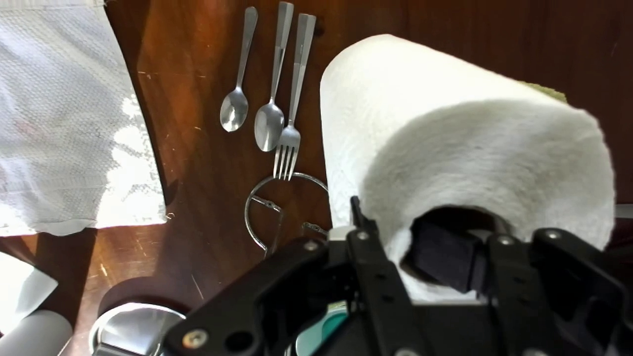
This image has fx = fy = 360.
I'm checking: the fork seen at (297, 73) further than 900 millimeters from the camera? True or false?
False
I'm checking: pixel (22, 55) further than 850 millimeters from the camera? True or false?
False
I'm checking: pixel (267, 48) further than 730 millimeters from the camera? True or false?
False
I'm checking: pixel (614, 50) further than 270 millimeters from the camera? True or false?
True
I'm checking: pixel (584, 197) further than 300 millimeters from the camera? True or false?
False
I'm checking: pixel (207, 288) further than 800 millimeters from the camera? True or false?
False
